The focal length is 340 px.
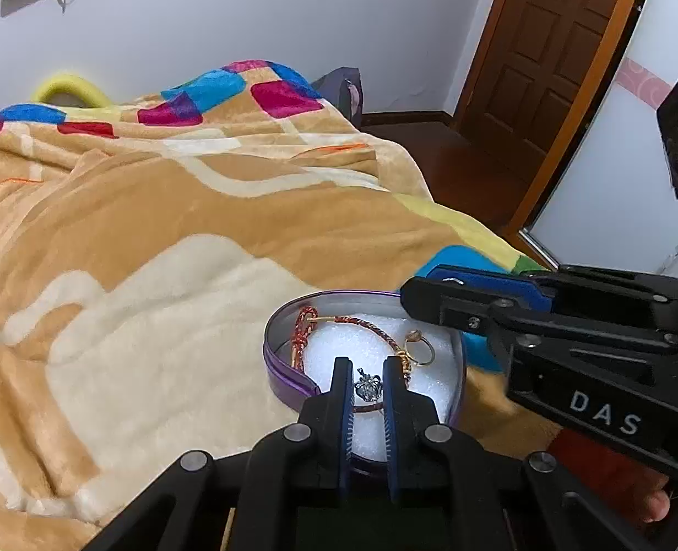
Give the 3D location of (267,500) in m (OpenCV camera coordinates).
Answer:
(-0.015, 0.044, 0.055)

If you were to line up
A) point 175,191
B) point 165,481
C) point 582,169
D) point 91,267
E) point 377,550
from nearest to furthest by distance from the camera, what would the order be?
point 165,481 → point 377,550 → point 91,267 → point 175,191 → point 582,169

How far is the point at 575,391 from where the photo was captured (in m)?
0.065

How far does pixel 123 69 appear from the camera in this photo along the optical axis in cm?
85.1

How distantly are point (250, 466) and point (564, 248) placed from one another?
125.1 centimetres

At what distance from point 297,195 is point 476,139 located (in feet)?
6.283

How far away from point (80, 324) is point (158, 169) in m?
0.139

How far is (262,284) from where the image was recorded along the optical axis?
0.211 metres

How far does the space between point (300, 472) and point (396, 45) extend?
1806 millimetres

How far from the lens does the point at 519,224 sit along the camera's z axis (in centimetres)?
110.9

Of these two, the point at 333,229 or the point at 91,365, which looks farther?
the point at 333,229

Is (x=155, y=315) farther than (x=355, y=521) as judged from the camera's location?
Yes

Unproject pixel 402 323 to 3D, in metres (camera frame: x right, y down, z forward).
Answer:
(0.034, 0.026, 0.178)

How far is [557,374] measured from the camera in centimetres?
7.0

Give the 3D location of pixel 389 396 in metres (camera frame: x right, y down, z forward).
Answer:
(0.014, 0.036, 0.095)

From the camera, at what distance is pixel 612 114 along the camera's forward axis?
2.219ft

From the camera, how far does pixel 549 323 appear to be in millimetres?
87

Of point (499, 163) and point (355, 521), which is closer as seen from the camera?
point (355, 521)

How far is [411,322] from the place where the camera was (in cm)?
17.7

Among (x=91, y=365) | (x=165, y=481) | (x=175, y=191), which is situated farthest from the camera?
(x=175, y=191)

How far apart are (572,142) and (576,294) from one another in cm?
102.4

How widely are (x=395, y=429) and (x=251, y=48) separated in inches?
55.55

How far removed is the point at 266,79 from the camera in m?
0.548
